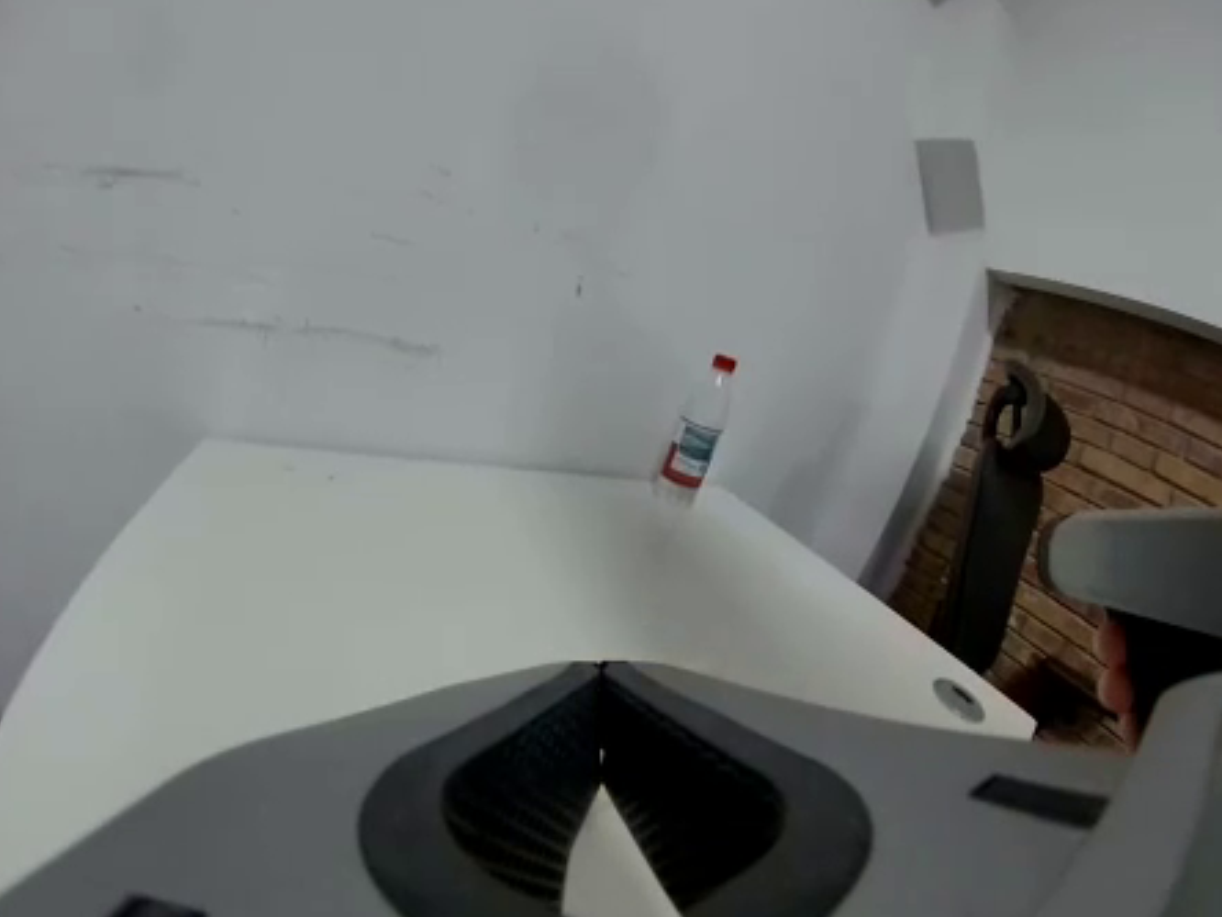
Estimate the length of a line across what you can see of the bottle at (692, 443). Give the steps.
Actual size ≈ 22.2 cm
Endpoints: (672, 498), (725, 356)
Apparent size = sqrt((725 - 672)^2 + (498 - 356)^2) = 152 px
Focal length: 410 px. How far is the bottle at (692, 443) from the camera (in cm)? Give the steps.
Depth = focal length * actual size / apparent size = 410 * 22.2 / 152 = 59.9 cm
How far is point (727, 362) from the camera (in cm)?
57.4
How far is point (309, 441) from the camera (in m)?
0.458
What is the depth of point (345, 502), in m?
0.386
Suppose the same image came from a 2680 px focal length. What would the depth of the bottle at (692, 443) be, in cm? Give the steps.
Depth = focal length * actual size / apparent size = 2680 * 22.2 / 152 = 391.4 cm
